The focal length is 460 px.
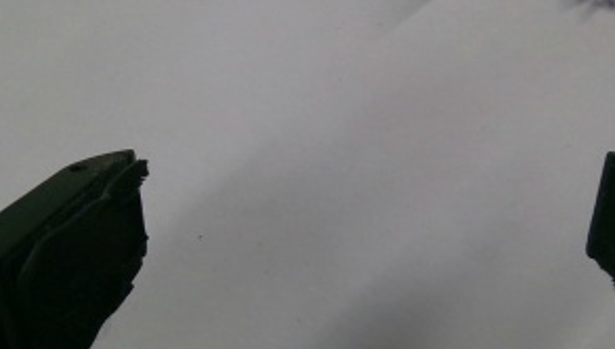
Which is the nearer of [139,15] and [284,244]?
[284,244]

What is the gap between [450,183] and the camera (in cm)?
16.2

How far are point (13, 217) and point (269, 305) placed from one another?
9.9cm

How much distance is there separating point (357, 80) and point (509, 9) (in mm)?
73

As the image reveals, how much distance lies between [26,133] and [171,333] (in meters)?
0.110

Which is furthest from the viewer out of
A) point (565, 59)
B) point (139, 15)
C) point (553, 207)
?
point (139, 15)

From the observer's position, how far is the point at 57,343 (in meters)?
0.068

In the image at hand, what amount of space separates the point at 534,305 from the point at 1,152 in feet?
0.698

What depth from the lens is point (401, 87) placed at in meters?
0.180

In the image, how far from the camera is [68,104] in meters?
0.201

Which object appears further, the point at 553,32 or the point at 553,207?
the point at 553,32

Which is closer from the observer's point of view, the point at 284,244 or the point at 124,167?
the point at 124,167

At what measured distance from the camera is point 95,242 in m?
0.075

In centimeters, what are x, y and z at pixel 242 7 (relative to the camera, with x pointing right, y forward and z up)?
(-3.0, 20.9, 7.7)

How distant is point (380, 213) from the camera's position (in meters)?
0.161

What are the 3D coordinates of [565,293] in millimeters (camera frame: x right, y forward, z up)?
(83, 142, -38)

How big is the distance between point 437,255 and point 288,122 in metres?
0.076

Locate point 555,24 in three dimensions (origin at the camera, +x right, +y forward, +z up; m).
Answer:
(0.103, 0.181, 0.062)

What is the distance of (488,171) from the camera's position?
0.529 ft

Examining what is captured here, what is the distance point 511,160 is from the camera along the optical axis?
0.530 ft

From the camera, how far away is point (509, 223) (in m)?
0.153

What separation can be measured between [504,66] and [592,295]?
9.1cm

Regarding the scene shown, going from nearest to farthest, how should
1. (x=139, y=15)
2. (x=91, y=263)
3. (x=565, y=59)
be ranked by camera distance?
(x=91, y=263) < (x=565, y=59) < (x=139, y=15)
